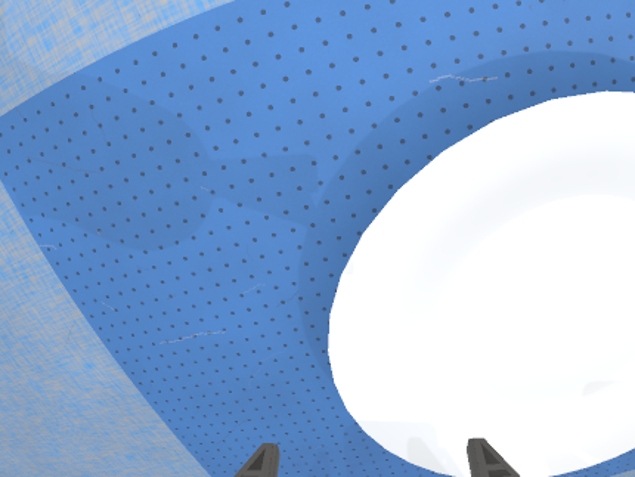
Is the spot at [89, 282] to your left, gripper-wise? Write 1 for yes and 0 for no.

1

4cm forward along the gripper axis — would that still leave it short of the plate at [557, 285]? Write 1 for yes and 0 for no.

1

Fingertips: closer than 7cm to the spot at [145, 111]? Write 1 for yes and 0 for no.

0

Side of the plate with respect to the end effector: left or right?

Easy: right.

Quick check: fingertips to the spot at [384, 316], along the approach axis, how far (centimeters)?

Approximately 7.2cm.

